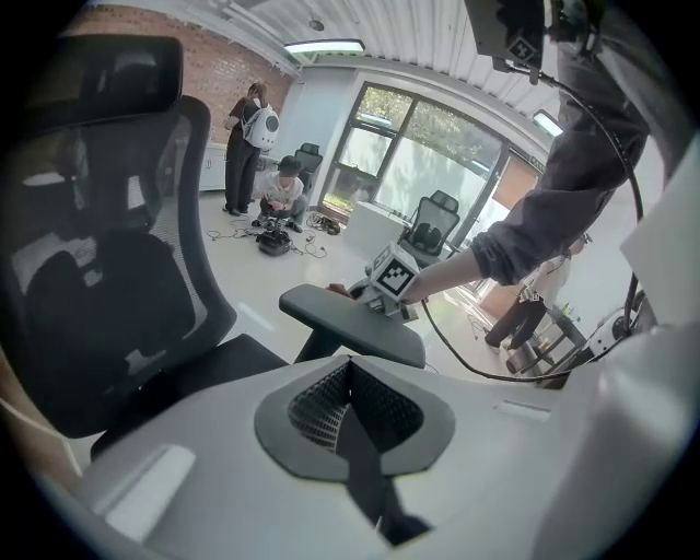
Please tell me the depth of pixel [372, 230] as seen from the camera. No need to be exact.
roughly 2.2m
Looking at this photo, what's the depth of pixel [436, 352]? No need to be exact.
roughly 1.2m
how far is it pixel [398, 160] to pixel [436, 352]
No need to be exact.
roughly 2.8m
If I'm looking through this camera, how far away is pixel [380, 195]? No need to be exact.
roughly 2.7m
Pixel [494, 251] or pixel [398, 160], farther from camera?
pixel [398, 160]
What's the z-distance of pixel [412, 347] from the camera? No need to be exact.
roughly 0.2m
